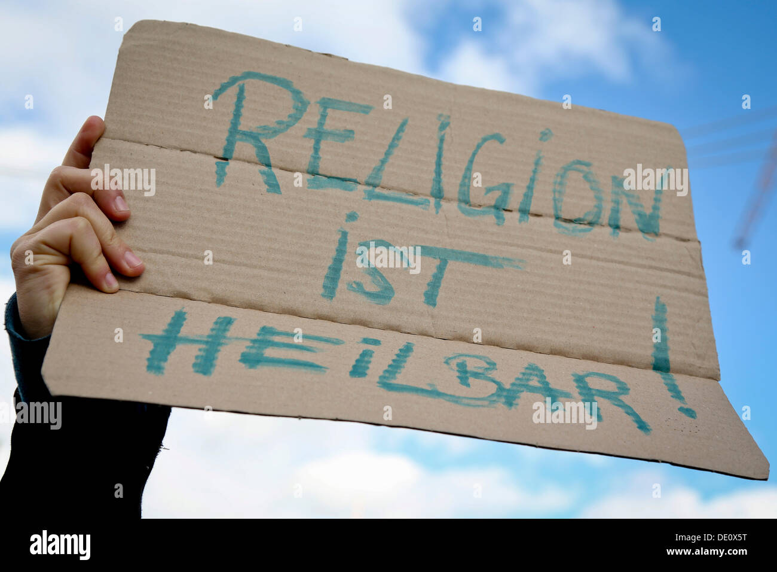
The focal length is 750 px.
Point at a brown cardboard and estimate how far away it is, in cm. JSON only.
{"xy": [413, 315], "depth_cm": 42.0}
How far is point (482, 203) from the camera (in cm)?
45.2
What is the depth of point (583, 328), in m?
0.436
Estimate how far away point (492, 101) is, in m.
0.475
